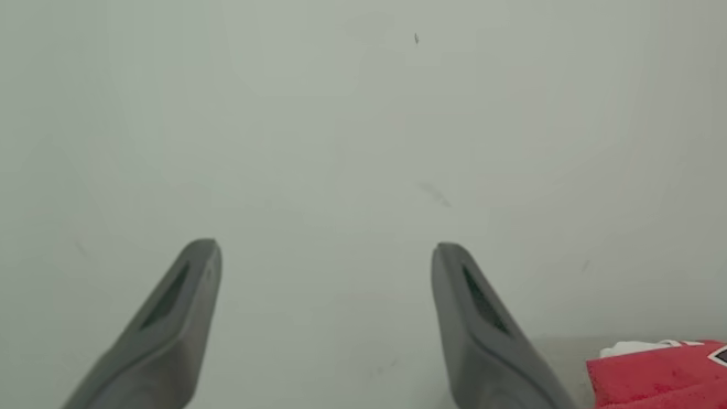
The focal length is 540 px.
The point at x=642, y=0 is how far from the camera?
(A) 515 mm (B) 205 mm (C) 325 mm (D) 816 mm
(A)
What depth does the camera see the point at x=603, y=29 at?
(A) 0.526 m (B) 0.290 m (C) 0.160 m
(A)
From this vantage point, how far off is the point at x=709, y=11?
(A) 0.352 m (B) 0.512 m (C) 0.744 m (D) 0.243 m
(B)
